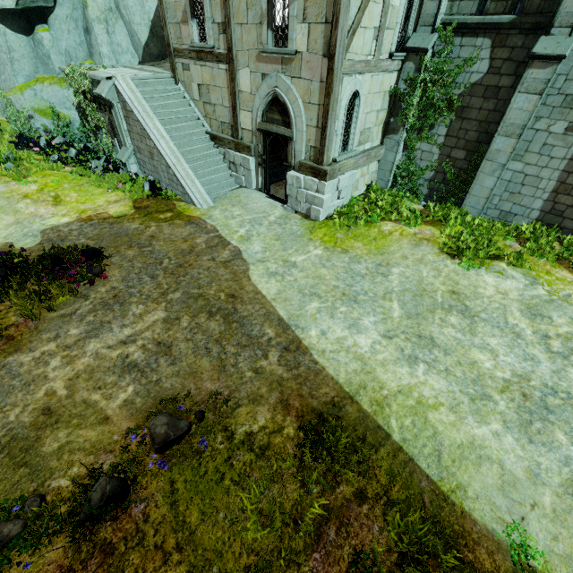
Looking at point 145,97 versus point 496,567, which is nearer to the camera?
point 496,567

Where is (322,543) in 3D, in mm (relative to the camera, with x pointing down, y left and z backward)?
(3431, -485, -3832)

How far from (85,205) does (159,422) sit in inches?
394

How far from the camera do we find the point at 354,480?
14.5 ft

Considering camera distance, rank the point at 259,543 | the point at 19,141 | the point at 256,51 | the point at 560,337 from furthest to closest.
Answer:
the point at 19,141 → the point at 256,51 → the point at 560,337 → the point at 259,543

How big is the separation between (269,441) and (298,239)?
646 centimetres

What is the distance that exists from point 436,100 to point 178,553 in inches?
538

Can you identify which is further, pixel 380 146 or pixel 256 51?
pixel 380 146

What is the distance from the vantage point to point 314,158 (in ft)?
31.8

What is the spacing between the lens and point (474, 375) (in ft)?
19.4

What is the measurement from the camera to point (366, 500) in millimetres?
4246

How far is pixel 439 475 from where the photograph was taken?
452 centimetres

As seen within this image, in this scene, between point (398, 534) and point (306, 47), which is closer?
point (398, 534)

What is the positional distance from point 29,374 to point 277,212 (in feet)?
28.1

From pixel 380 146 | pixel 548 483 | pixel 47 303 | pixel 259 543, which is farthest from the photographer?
pixel 380 146

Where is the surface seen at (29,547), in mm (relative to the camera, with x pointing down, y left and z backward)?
(3373, 3327, -3703)

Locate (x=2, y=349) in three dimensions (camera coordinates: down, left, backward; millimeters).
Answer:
(1332, 6000, -6047)

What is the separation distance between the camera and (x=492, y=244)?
28.9ft

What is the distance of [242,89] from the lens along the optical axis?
10398 mm

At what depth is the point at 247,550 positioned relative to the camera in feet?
12.2

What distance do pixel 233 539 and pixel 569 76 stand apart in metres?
13.4

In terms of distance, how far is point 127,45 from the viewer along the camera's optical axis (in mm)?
15109

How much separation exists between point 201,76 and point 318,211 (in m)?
7.51
